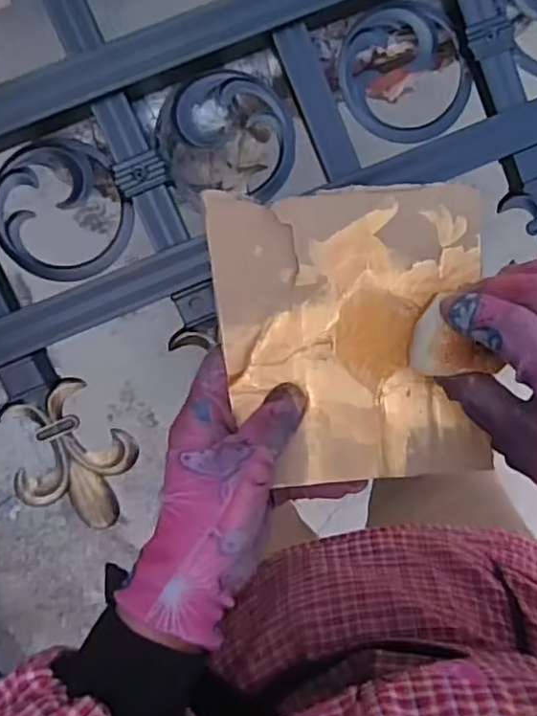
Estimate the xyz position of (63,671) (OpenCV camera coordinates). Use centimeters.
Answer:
(-9.0, 14.0, 31.7)

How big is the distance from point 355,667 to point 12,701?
162 mm

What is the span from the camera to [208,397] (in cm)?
34.3

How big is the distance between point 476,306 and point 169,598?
0.619ft

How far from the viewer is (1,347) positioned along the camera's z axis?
50.1 cm

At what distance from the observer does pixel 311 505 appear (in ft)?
4.089

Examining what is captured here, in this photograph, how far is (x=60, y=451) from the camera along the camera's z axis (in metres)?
0.518

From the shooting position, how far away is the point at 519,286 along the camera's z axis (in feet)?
0.934

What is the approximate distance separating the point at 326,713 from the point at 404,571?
163mm

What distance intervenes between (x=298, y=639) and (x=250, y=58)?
39.9 cm

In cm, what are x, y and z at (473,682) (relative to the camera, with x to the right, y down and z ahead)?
(8.5, 13.3, 26.9)

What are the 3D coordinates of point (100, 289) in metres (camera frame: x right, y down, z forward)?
(-0.118, -0.050, 0.495)

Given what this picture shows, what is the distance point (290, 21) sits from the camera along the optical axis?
0.457 m

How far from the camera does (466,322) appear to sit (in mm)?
288

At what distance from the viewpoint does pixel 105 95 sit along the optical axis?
46.8 centimetres

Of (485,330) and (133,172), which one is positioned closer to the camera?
(485,330)

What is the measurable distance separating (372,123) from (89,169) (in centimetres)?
20.7

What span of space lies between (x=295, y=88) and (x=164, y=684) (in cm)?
38.4

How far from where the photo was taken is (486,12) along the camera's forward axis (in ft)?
1.492
